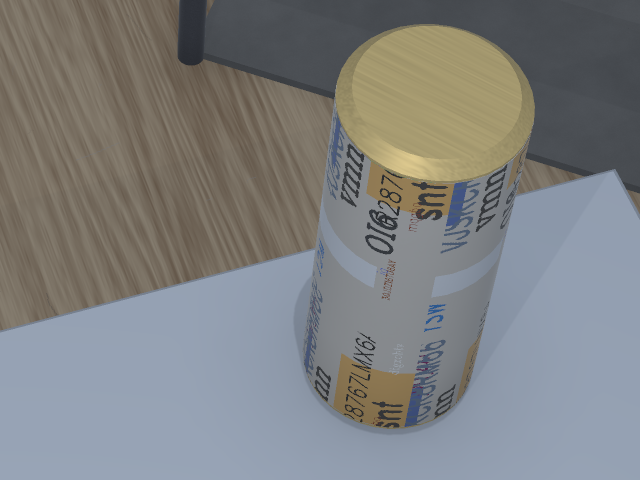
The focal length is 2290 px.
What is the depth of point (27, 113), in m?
1.616
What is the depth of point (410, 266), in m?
0.622
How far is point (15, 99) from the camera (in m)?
1.622
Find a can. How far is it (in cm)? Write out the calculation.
Position in the image: (413, 221)
Edges: (320, 214), (504, 238)
Apparent size = √((504 - 320)² + (238 - 214)²) = 186 px
Physical size ≈ 5.2 cm
Depth = focal length × physical size / apparent size = 2290 × 5.2 / 186 = 64.0 cm
